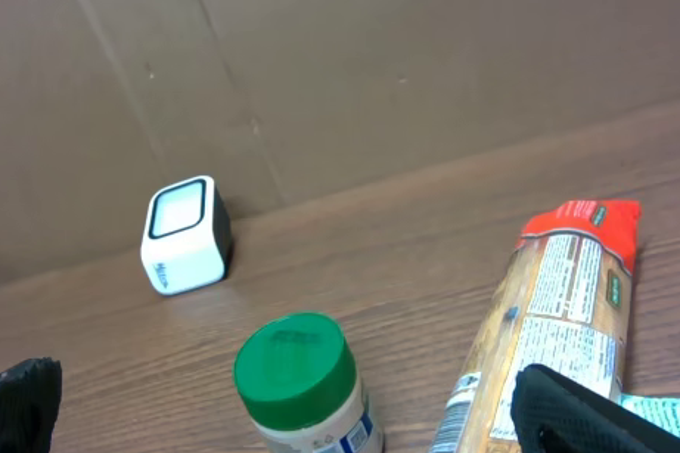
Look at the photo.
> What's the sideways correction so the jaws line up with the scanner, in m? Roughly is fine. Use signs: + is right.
-0.12
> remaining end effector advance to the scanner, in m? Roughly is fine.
0.39
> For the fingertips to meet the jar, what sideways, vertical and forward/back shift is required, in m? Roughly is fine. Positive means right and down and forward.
0.01, 0.11, 0.10
